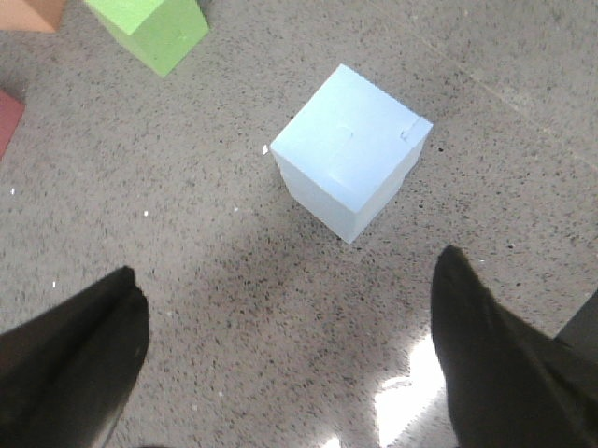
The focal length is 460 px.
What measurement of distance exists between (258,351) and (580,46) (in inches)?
13.26

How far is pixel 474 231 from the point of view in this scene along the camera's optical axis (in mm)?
331

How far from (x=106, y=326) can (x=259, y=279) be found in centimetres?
25.5

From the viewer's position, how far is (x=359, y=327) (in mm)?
322

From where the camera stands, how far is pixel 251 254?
344mm

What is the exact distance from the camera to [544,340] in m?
0.079

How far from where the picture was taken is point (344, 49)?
0.380m

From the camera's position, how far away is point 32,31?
0.418 meters

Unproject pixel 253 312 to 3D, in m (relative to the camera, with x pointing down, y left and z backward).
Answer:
(0.079, 0.033, -0.333)

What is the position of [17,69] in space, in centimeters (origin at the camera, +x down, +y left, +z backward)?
(-11.9, 25.1, -41.1)

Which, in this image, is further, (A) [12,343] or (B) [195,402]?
(B) [195,402]

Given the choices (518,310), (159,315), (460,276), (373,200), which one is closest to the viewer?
(460,276)

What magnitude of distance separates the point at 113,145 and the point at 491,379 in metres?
0.361

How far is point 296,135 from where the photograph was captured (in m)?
0.237

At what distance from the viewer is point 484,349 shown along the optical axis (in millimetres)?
86

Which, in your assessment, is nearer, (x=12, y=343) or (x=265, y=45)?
(x=12, y=343)

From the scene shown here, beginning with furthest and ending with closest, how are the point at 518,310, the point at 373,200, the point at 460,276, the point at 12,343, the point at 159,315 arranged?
the point at 159,315 → the point at 518,310 → the point at 373,200 → the point at 460,276 → the point at 12,343

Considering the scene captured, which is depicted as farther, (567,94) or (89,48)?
(89,48)

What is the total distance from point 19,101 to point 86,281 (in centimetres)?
17.6

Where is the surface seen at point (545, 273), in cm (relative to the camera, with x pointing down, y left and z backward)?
(4.9, -16.9, -31.8)

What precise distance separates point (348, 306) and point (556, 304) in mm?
140

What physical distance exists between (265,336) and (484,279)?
0.159 meters

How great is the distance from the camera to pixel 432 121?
356 mm
